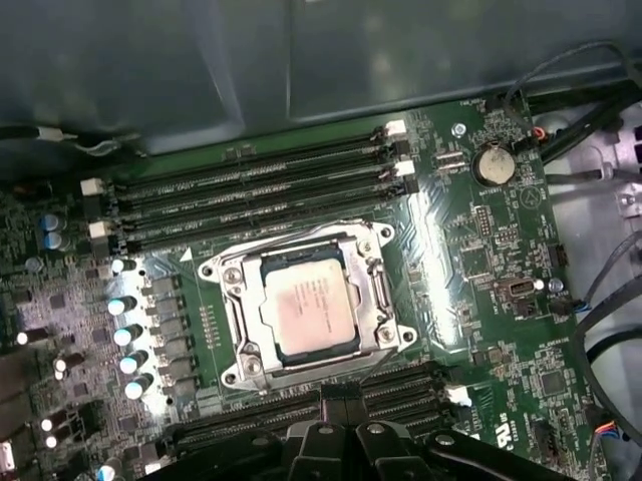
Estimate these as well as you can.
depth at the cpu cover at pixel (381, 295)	203 millimetres
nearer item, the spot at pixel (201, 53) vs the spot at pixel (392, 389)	the spot at pixel (201, 53)
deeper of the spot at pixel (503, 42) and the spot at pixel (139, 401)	the spot at pixel (139, 401)
